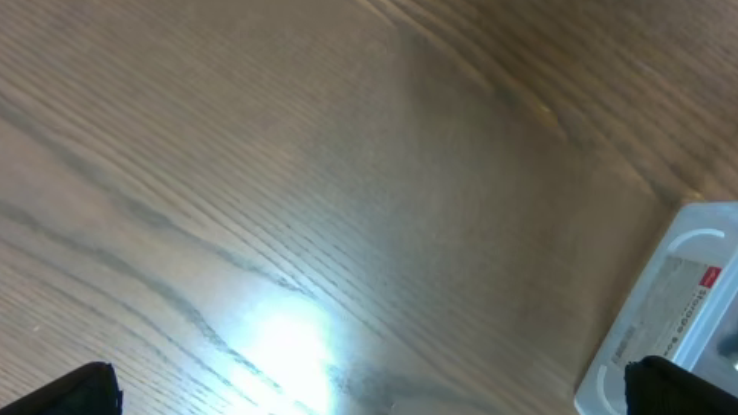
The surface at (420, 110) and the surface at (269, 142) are 10.4 cm apart.
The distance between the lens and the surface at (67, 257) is 34.7 cm.
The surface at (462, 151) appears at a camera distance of 33.4 cm.
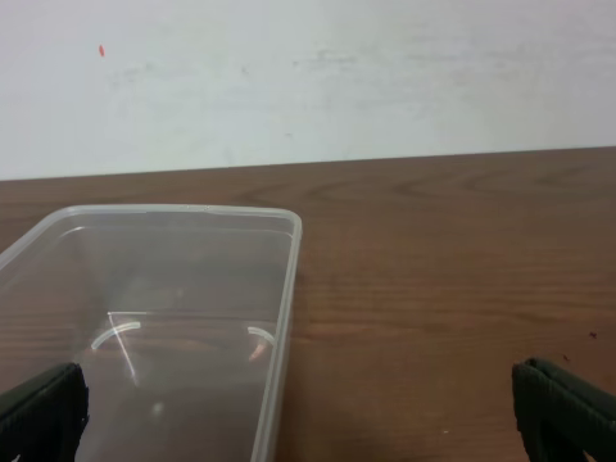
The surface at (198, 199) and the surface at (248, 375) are 29.7 cm apart.
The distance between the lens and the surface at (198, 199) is 54.1 cm.
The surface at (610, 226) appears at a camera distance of 45.1 cm.
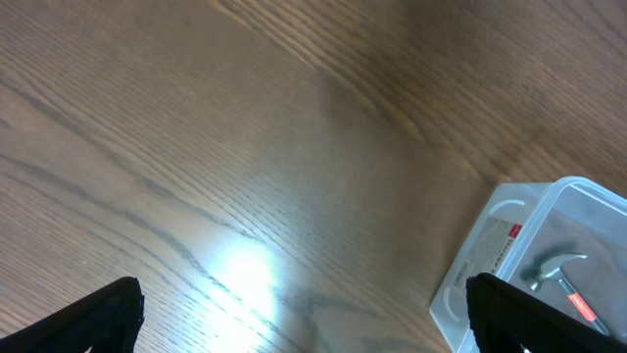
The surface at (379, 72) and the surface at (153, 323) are 36.4 cm apart.
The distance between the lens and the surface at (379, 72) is 33.7 cm.
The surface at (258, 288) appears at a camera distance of 34.3 cm.
